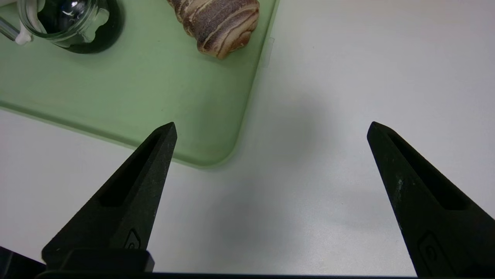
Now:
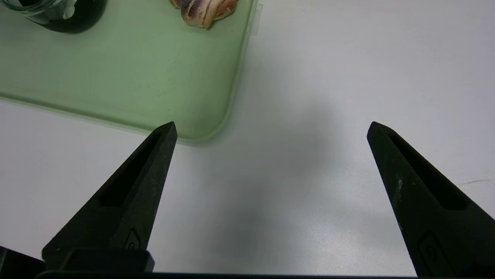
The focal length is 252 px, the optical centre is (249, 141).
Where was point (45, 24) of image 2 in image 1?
[67, 47]
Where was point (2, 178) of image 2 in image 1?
[18, 191]
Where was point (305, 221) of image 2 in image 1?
[307, 247]
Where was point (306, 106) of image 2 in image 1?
[312, 139]
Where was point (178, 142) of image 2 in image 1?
[190, 167]
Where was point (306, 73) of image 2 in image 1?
[313, 108]
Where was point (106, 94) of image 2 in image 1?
[121, 116]
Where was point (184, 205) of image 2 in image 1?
[193, 227]
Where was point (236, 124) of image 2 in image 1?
[245, 153]
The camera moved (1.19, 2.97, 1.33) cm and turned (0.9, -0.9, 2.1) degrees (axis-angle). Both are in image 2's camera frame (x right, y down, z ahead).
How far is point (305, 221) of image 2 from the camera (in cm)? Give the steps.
Match in image 1: (307, 247)
Lens distortion: small
Without the rotation = (307, 247) rotated by (-0.9, 0.9, -2.1) degrees = (316, 250)
Parallax in y = 250 − 221 = 29 px
Pixels from centre = 250 − 141 = 109 px
Depth = (focal length × move down − pixels from centre × move ahead) ÷ parallax = (252 × 2.97 − 109 × 1.33) ÷ 29 = (748.44 − 144.97) ÷ 29 = 603.47 ÷ 29 = 20.8 cm
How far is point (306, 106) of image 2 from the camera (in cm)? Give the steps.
Match in image 1: (312, 139)
Lens distortion: small
Without the rotation = (312, 139) rotated by (-0.9, 0.9, -2.1) degrees = (316, 141)
Parallax in y = 141 − 106 = 35 px
Pixels from centre = 141 − 141 = 0 px
Depth = (focal length × move down − pixels from centre × move ahead) ÷ parallax = (252 × 2.97 − 0 × 1.33) ÷ 35 = (748.44 − 0) ÷ 35 = 748.44 ÷ 35 = 21.4 cm
